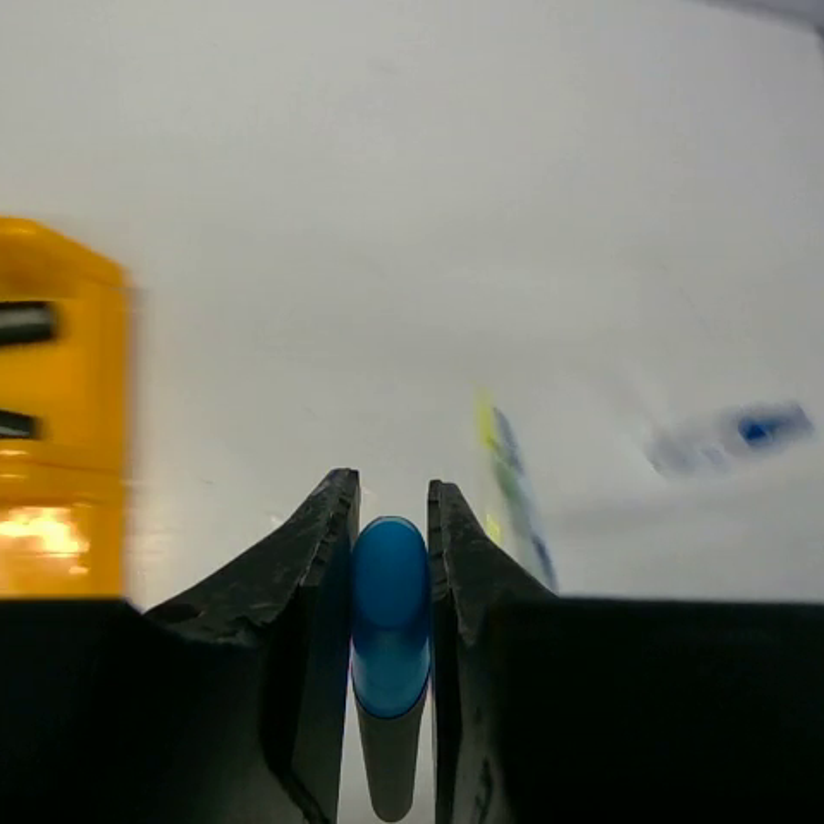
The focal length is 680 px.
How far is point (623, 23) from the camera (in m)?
0.628
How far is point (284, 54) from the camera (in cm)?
49.2
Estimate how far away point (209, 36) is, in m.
0.473
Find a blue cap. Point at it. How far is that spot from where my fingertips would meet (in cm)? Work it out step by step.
Where the fingertips would meet: at (393, 493), depth ≈ 14.9 cm
Blue cap: at (389, 553), depth ≈ 12.5 cm
Forward = object depth - fingertip depth = 12.5 - 14.9 = -2.4 cm
Right of the fingertips ≈ 0.0 cm
Down from the fingertips ≈ 0.8 cm
Straight-line distance = sqrt(forward^2 + right^2 + down^2) = sqrt((-2.4)^2 + 0.0^2 + 0.8^2) = 2.5 cm
